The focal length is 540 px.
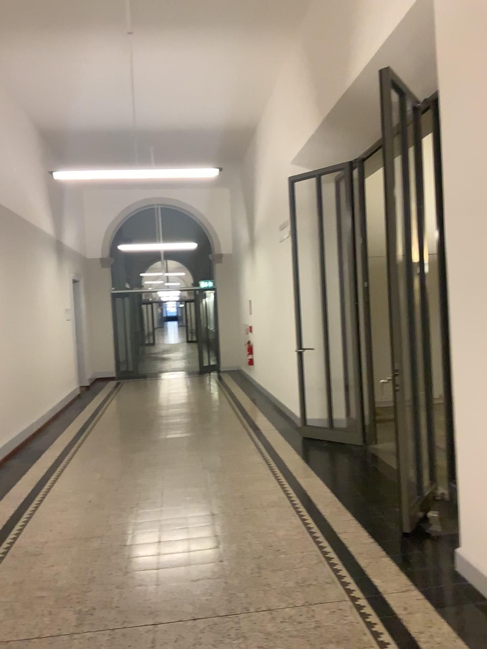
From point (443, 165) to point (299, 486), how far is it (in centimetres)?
286

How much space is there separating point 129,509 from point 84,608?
4.63 ft

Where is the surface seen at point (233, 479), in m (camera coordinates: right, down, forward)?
(-0.08, 1.46, 4.86)

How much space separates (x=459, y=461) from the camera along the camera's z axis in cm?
303

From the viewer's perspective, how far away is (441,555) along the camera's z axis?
324 cm

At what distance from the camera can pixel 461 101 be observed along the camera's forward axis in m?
2.76

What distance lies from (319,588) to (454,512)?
90 cm

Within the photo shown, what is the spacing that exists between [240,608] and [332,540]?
949mm

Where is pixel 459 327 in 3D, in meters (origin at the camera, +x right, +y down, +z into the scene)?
(1.20, 0.05, 2.97)

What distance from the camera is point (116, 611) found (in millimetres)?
2834

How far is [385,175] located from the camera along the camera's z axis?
352 centimetres

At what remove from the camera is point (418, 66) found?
152 inches

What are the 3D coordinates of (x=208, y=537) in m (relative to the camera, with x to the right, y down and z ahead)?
(-0.23, 1.50, 3.67)

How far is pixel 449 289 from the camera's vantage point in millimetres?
3008

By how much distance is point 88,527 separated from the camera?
13.1 feet

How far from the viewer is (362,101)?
182 inches

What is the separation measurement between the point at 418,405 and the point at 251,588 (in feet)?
5.83
